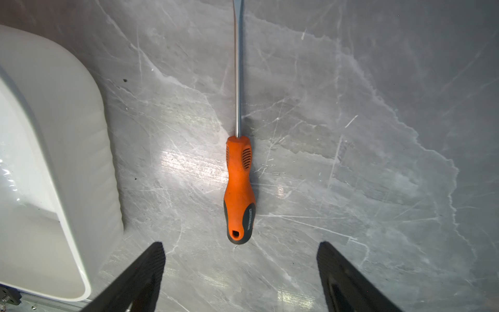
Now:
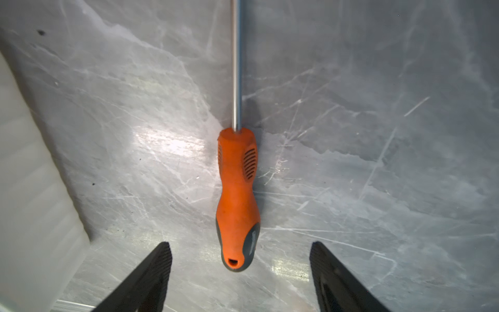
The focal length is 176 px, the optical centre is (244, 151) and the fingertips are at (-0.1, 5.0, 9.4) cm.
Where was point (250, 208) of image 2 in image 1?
[247, 189]
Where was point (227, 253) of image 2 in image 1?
[231, 225]
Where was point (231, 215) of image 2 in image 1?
[235, 195]
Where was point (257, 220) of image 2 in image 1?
[253, 201]
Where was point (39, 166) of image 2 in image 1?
[106, 163]
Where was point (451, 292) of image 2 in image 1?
[422, 278]
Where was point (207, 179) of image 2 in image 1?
[217, 174]
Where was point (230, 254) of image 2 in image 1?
[233, 226]
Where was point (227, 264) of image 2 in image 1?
[231, 237]
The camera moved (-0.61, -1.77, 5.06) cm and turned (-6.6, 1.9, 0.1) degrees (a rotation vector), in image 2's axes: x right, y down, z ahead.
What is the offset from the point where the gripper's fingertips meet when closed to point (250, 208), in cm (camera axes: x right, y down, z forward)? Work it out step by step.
Match in image 1: (247, 189)
Lens distortion: small
Corrected for the turn = (247, 189) rotated by (6.6, -1.9, -0.1) degrees = (241, 168)
Shift in y = 168 - 208 = -40 px
Pixels from centre = 168 - 151 = 17 px
Depth = (focal length * move down - pixels from centre * move ahead) / shift = (176 * (-1.77) - 17 * 5.06) / (-40) = (-311.52 - 86.02) / (-40) = -397.54 / (-40) = 9.9 cm
Right of the camera ~ 0.3 cm
Down from the camera ~ 3.0 cm
Offset = (right, down, depth) - fingertips = (0.3, 3.0, 9.9) - (-0.1, 5.0, 9.4) = (0.4, -2.0, 0.5) cm
Is that point where the fingertips would close? maybe
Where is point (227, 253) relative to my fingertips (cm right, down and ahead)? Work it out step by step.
Match in image 1: (231, 225)
Lens distortion: small
Corrected for the turn = (231, 225) rotated by (6.6, -1.9, -0.1) degrees = (226, 202)
Shift in y = 202 - 253 = -51 px
Pixels from centre = 202 - 151 = 51 px
Depth = (focal length * move down - pixels from centre * move ahead) / shift = (176 * (-1.77) - 51 * 5.06) / (-51) = (-311.52 - 258.06) / (-51) = -569.58 / (-51) = 11.2 cm
Right of the camera ~ -1.1 cm
Down from the camera ~ 6.1 cm
Offset = (right, down, depth) - fingertips = (-1.1, 6.1, 11.2) - (-0.1, 5.0, 9.4) = (-1.0, 1.1, 1.8) cm
Is that point where the fingertips would close? maybe
